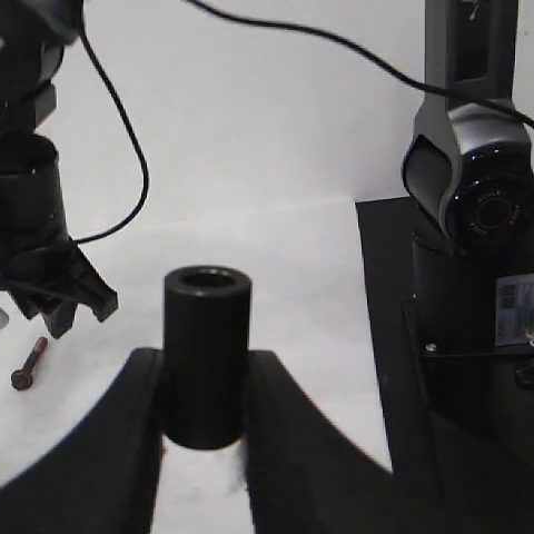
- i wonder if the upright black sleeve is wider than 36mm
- No
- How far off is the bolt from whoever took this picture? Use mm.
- 522mm
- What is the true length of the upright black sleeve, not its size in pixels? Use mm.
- 36mm
